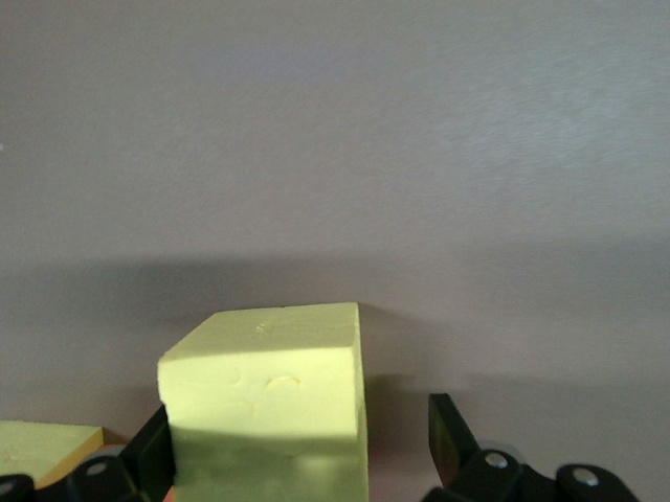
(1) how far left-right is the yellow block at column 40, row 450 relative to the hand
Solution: 123 millimetres to the left.
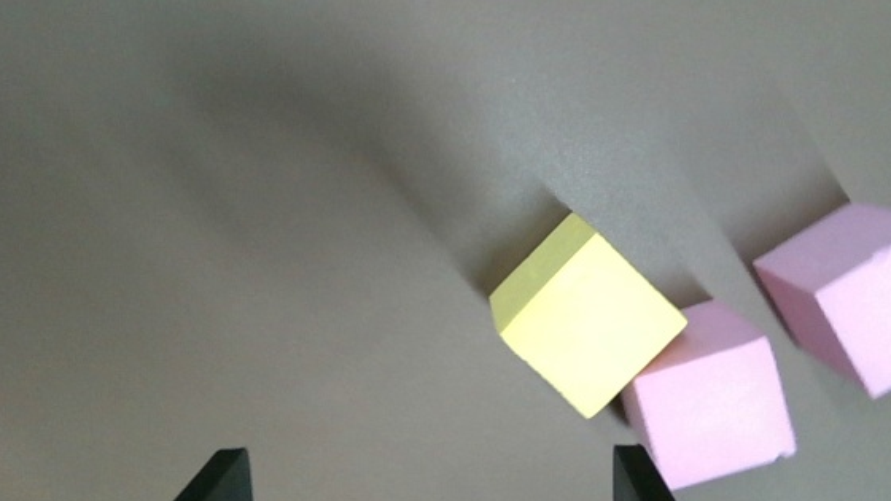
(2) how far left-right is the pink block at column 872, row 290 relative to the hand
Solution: 186 millimetres to the right.
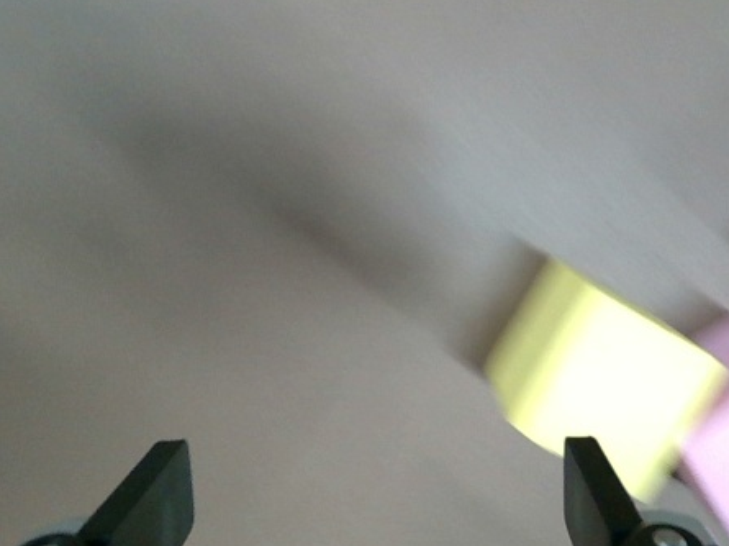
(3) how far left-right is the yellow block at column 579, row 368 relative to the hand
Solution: 72 millimetres to the right.
